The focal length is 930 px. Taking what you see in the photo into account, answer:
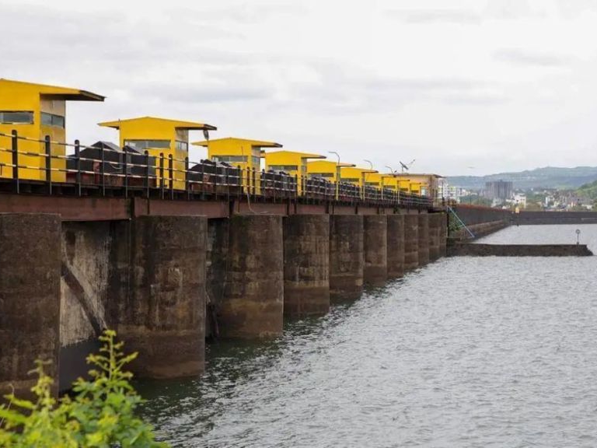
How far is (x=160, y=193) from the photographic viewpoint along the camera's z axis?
95.0 feet

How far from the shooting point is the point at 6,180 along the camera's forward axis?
64.1 ft

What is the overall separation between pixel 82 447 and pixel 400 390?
21.2 m

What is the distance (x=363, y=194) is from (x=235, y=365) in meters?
45.7

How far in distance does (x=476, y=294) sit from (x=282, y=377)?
3354 centimetres

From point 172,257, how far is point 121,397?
18260 millimetres

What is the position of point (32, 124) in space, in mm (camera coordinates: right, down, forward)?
(-7637, -2845, 26998)

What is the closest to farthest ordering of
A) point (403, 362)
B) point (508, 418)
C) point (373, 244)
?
1. point (508, 418)
2. point (403, 362)
3. point (373, 244)

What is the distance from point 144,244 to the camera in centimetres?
2717

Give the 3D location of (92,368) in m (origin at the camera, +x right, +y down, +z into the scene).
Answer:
(-5.61, 3.94, 25.63)

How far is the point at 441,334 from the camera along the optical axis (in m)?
42.2

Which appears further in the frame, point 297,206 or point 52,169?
point 297,206

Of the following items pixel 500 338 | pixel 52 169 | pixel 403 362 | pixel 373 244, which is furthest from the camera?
pixel 373 244

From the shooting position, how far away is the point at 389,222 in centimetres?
7368

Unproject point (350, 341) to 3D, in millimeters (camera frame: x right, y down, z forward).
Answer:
(2118, 4825, 38107)

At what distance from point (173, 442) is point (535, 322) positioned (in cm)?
2935

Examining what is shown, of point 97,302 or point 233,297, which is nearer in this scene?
point 97,302

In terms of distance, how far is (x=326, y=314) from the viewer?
1775 inches

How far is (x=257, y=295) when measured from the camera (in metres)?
35.8

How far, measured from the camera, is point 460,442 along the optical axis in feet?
75.8

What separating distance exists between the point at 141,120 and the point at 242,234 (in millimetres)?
6470

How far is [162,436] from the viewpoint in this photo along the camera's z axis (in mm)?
22037
